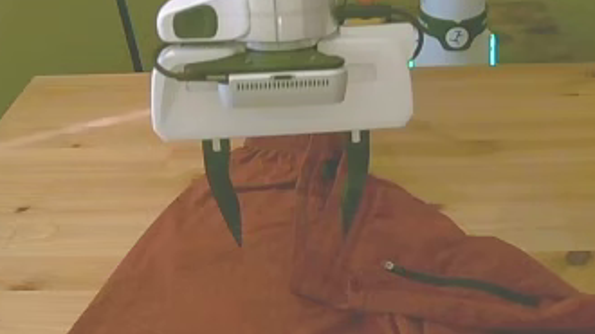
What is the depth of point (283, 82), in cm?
52.9
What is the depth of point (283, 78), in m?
0.530
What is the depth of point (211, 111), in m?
0.532
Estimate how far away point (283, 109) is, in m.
0.536
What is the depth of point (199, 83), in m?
0.524
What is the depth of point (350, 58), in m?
0.529
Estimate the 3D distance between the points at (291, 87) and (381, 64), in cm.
7.0
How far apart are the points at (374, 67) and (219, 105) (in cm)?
12.0
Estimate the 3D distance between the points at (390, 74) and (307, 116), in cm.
7.1
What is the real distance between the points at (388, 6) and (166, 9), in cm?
16.2
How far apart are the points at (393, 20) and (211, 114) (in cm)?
15.5
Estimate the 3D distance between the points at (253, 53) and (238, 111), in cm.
4.9
